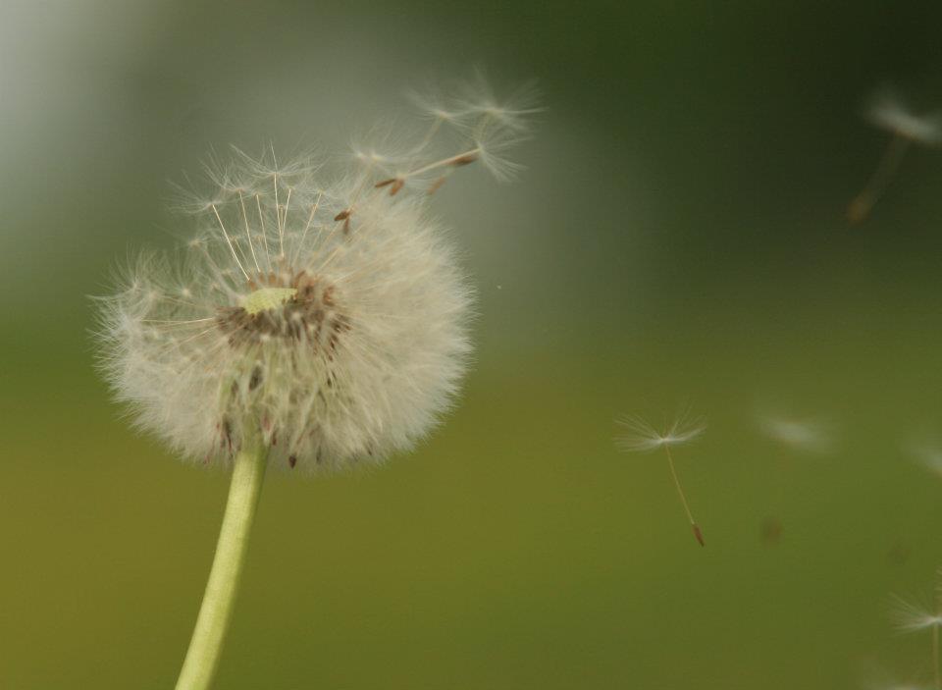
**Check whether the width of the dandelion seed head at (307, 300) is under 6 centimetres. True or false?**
True.

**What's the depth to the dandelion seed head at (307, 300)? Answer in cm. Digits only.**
15.7

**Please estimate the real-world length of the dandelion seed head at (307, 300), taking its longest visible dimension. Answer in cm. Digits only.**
5.3

